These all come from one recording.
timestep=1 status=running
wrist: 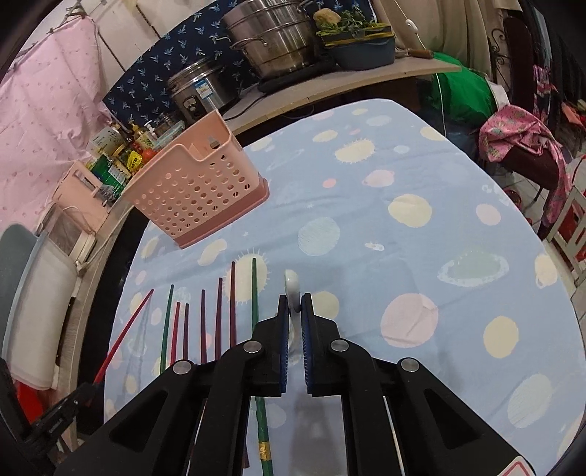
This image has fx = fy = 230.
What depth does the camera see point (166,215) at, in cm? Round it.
From the look of it, point (166,215) is 31 cm from the camera.
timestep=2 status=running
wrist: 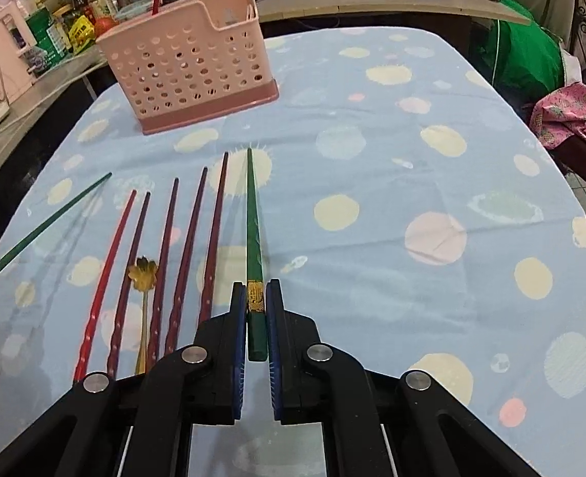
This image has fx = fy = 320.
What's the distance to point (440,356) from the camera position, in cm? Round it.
From the viewpoint of this photo, point (440,356) is 17 cm away.
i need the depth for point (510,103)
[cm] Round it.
The depth of point (510,103) is 75 cm.
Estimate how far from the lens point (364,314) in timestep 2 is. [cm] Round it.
Point (364,314) in timestep 2 sits 19 cm from the camera.
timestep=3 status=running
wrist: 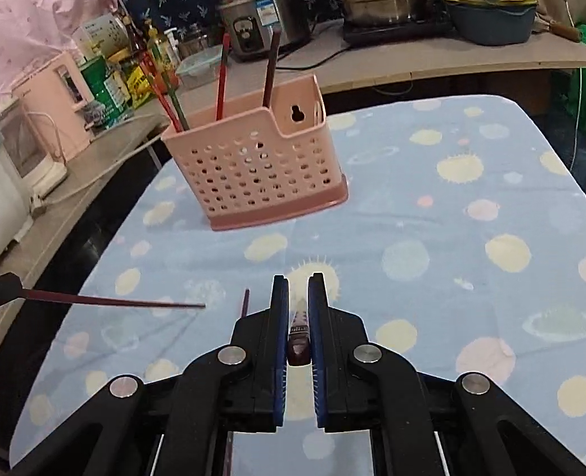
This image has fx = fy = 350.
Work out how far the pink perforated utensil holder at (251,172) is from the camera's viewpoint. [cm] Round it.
The z-distance from the camera to the pink perforated utensil holder at (251,172) is 39 cm.
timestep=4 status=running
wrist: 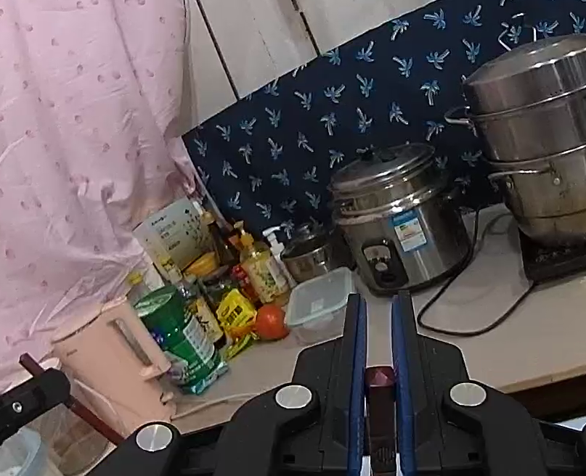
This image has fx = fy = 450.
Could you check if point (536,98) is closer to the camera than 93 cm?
Yes
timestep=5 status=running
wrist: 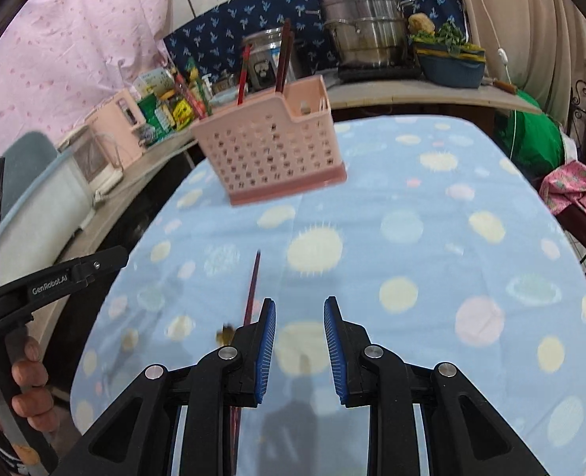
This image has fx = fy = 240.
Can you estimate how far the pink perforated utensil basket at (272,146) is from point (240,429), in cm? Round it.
In the real scene, point (240,429) and the pink perforated utensil basket at (272,146) are separated by 31 cm, point to point.
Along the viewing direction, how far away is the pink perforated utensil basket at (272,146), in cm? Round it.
Looking through the camera, the pink perforated utensil basket at (272,146) is about 30 cm away.
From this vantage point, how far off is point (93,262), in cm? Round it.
The photo places point (93,262) at a depth of 14 cm.
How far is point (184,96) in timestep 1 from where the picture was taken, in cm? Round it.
Point (184,96) in timestep 1 lies at roughly 66 cm from the camera.
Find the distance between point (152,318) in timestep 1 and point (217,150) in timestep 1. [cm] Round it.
Measured in 3D, the distance from point (152,318) in timestep 1 to point (217,150) in timestep 1 is 27 cm.
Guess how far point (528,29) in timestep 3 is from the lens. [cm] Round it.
Point (528,29) in timestep 3 is at a depth of 54 cm.
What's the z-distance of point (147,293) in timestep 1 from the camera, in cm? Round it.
The camera's distance to point (147,293) in timestep 1 comes out to 34 cm.
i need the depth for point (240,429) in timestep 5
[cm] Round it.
Measured from the camera, point (240,429) in timestep 5 is 15 cm away.
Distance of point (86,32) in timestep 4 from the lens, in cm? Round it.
Relative to the camera, point (86,32) in timestep 4 sits at a depth of 98 cm.
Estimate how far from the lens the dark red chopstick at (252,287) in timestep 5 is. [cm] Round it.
The camera is separated from the dark red chopstick at (252,287) in timestep 5 by 25 cm.
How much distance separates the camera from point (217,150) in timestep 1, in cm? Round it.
In camera coordinates, point (217,150) in timestep 1 has a depth of 26 cm.
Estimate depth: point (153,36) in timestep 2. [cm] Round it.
The estimated depth of point (153,36) in timestep 2 from the camera is 26 cm.
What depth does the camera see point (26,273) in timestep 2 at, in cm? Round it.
Point (26,273) in timestep 2 lies at roughly 26 cm from the camera.
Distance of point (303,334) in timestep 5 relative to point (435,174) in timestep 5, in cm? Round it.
As the crow flies, point (435,174) in timestep 5 to point (303,334) in timestep 5 is 27 cm.
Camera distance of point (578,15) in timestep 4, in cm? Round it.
Seen from the camera, point (578,15) in timestep 4 lies at a depth of 75 cm.
